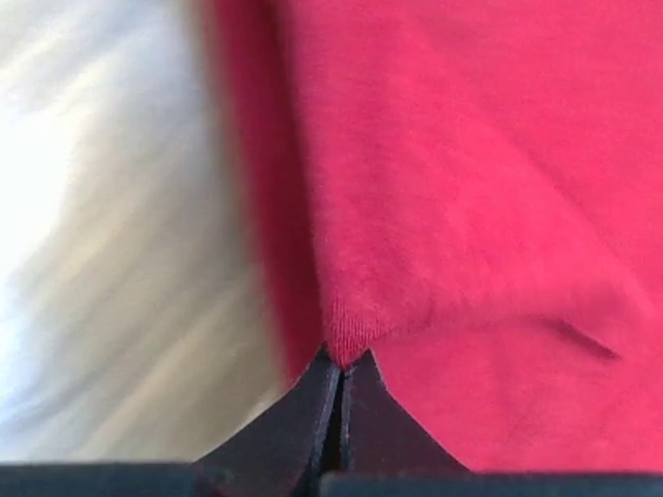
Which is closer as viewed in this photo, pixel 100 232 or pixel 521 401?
pixel 100 232

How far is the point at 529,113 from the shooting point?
0.178 m

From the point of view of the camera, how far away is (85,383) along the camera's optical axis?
15.3 cm

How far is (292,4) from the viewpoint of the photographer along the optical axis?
15.3 centimetres

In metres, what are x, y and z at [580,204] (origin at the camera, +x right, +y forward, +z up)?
(0.072, 0.185, 0.013)

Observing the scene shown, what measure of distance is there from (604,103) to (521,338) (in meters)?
0.072

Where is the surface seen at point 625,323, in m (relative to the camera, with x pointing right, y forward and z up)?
(0.090, 0.193, -0.023)

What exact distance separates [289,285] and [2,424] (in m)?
0.072

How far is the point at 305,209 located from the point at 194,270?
3.1cm

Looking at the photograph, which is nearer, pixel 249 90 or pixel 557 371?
pixel 249 90

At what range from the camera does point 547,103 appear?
0.179 metres

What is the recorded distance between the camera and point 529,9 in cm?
17.4

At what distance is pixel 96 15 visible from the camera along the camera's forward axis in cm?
14.3

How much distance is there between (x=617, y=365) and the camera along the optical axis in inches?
7.72

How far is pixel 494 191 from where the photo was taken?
165 mm

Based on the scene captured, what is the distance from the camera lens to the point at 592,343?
0.191 meters

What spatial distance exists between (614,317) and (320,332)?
0.090 meters

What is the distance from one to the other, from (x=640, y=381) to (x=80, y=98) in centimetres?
17.9

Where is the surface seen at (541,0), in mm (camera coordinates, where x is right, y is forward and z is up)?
(57, 175, 67)

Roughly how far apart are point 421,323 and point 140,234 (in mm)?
70

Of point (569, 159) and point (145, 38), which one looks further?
point (569, 159)
